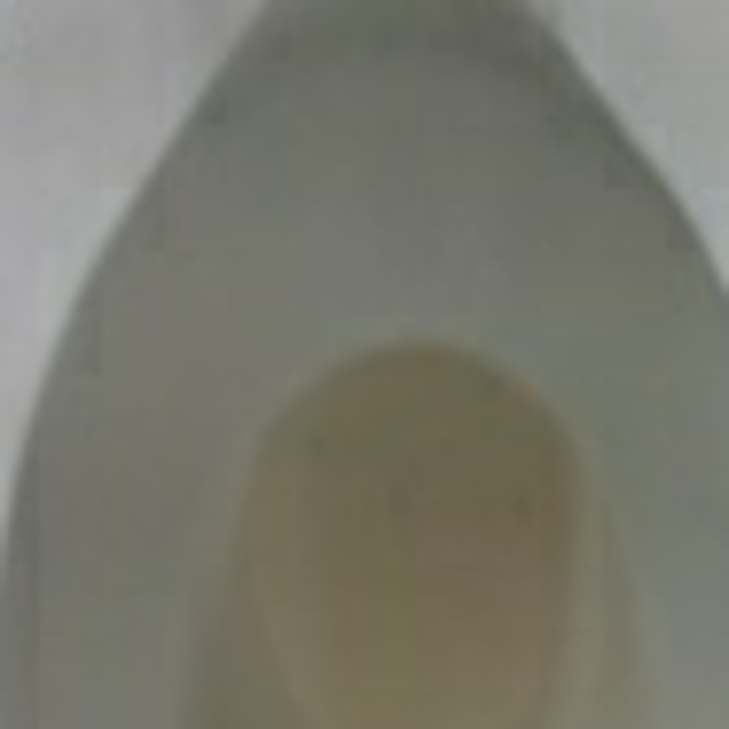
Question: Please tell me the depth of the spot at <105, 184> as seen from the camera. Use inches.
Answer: 6.6 in.

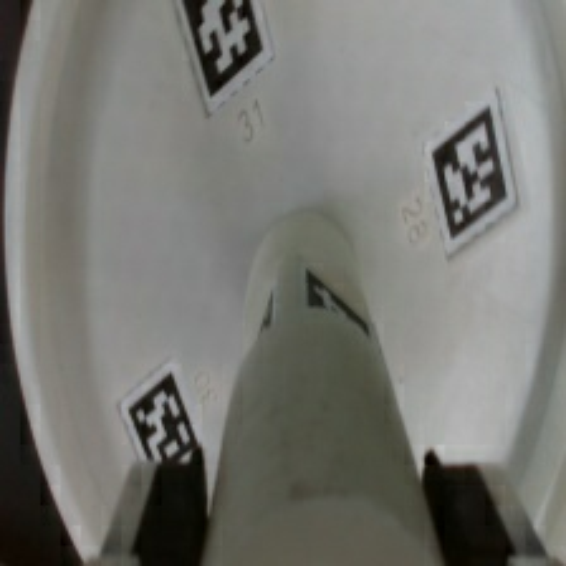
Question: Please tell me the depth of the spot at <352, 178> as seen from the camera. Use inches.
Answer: 5.5 in.

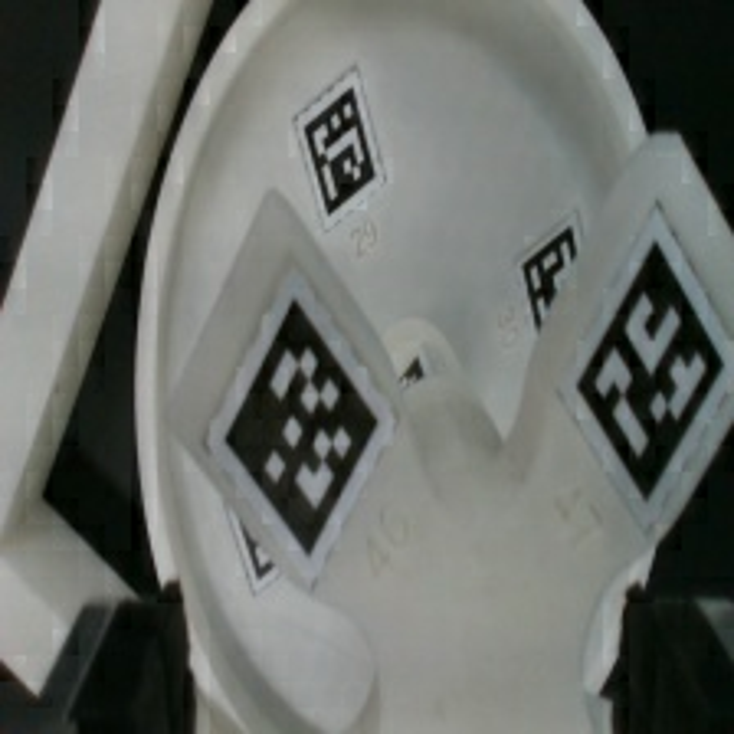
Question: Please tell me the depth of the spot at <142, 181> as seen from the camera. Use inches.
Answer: 7.3 in.

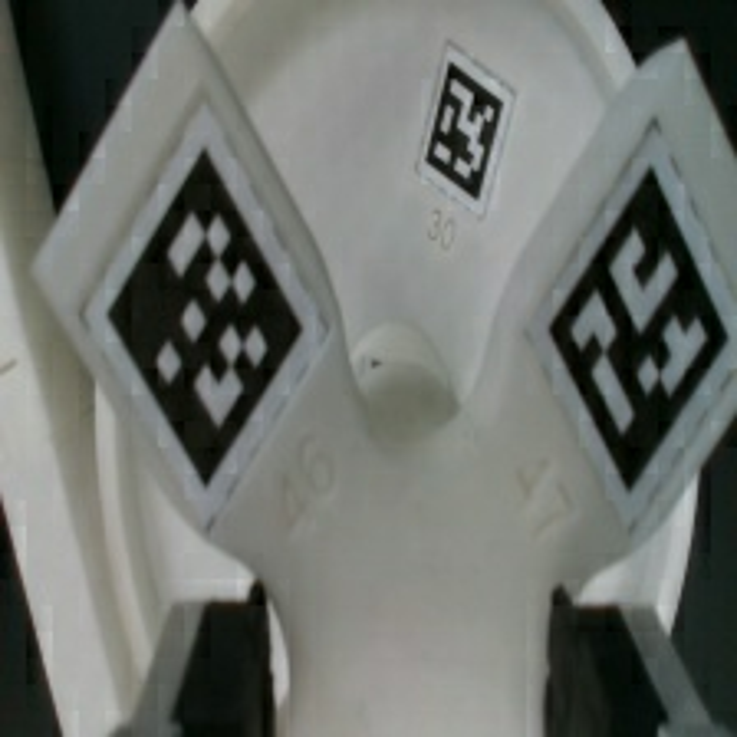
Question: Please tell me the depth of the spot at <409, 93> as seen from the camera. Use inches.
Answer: 7.1 in.

